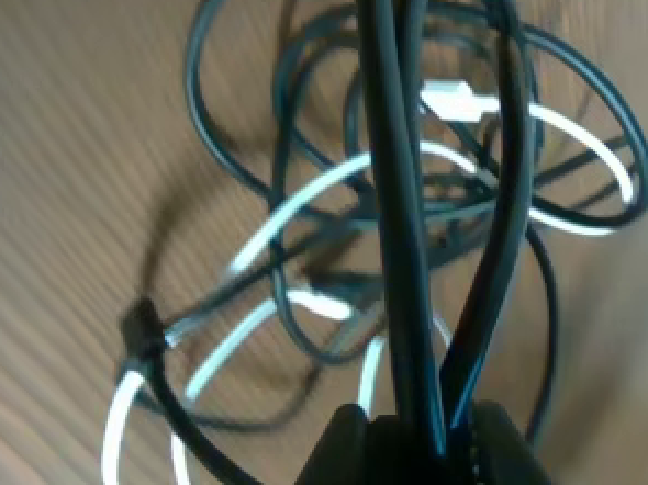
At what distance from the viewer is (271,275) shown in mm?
291

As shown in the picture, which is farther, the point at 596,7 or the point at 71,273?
the point at 596,7

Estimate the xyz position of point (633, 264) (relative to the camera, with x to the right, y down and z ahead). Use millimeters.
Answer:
(209, 15, 461)

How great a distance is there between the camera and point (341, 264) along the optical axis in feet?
1.015

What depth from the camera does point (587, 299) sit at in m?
0.446

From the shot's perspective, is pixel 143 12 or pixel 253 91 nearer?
pixel 143 12

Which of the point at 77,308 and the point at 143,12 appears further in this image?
the point at 77,308

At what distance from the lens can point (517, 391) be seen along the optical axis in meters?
0.456

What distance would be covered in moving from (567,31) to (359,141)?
117 millimetres

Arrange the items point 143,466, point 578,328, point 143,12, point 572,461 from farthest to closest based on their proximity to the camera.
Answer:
point 572,461, point 578,328, point 143,466, point 143,12

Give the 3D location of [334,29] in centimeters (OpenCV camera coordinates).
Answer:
(0.4, -7.5, 24.8)

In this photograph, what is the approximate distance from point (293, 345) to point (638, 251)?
0.853 feet

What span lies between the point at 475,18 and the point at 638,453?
0.527 metres

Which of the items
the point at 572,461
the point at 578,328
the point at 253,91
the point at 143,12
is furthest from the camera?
the point at 572,461

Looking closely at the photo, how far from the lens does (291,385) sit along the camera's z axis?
1.091 ft

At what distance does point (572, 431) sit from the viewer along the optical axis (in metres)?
0.538

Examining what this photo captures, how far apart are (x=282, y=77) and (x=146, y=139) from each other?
0.164ft

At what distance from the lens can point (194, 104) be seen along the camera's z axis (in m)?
0.235

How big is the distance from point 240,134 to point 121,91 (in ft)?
0.146

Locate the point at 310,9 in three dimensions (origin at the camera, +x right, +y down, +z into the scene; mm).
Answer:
(-4, -79, 240)

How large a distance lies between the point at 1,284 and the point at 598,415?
0.464 meters

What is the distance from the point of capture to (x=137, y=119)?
0.751ft

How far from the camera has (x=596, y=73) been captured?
322 millimetres
